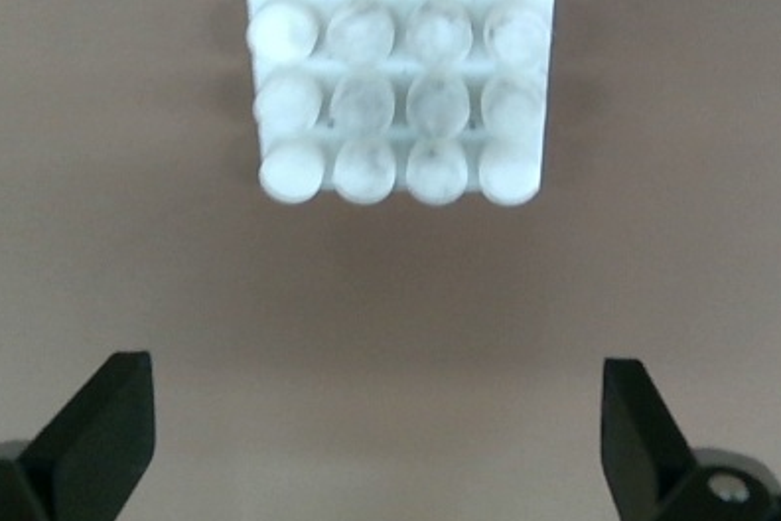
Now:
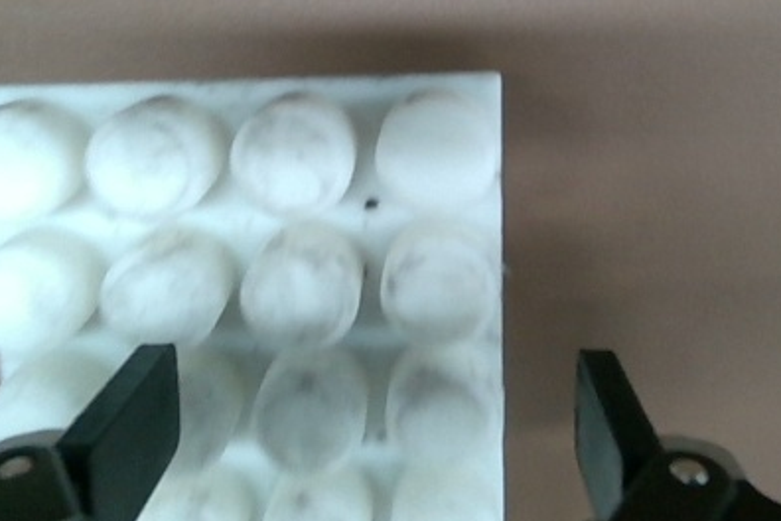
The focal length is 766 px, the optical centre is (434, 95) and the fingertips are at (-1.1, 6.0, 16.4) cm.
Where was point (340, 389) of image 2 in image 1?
[457, 92]
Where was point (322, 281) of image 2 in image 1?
[453, 28]
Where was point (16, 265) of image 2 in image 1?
[287, 10]
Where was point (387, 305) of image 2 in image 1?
[488, 44]
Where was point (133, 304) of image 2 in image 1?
[347, 38]
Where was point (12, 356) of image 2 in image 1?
[276, 65]
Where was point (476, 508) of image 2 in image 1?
[527, 161]
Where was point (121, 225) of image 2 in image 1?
out of view
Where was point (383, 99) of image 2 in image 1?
out of view
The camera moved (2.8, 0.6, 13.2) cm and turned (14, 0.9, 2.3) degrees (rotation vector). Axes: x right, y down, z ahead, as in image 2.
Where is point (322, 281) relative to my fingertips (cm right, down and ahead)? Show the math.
In image 1: (453, 28)
Lens distortion: small
Corrected for the turn = (453, 28) rotated by (-14, -0.9, -2.3) degrees = (442, 216)
Disparity in x = 442 - 322 = 120 px
Pixels from centre = 442 - 434 = 8 px
Depth = (focal length * move right - pixels from centre * move ahead) / disparity = (766 * 2.8 - 8 * 13.2) / 120 = (2144.8 - 105.6) / 120 = 2039.2 / 120 = 17.0 cm
Right of the camera = (x - centre x) * depth / focal length = (322 - 434) * 17.0 / 766 = -2.5 cm
Down from the camera = (y - centre y) * depth / focal length = (281 - 95) * 17.0 / 766 = 4.1 cm
From the fingertips = (right, down, depth) - fingertips = (-2.5, 4.1, 17.0) - (-1.1, 6.0, 16.4) = (-1.4, -1.9, 0.6) cm
Between the fingers? no
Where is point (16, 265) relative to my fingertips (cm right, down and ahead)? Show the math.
In image 1: (287, 10)
Lens distortion: small
Corrected for the turn = (287, 10) rotated by (-14, -0.9, -2.3) degrees = (274, 204)
Disparity in x = 274 - 16 = 258 px
Pixels from centre = 274 - 434 = -160 px
Depth = (focal length * move right - pixels from centre * move ahead) / disparity = (766 * 2.8 - (-160) * 13.2) / 258 = (2144.8 - (-2112)) / 258 = 4256.8 / 258 = 16.5 cm
Right of the camera = (x - centre x) * depth / focal length = (16 - 434) * 16.5 / 766 = -9.0 cm
Down from the camera = (y - centre y) * depth / focal length = (265 - 95) * 16.5 / 766 = 3.7 cm
From the fingertips = (right, down, depth) - fingertips = (-9.0, 3.7, 16.5) - (-1.1, 6.0, 16.4) = (-7.9, -2.3, 0.1) cm
Between the fingers? no
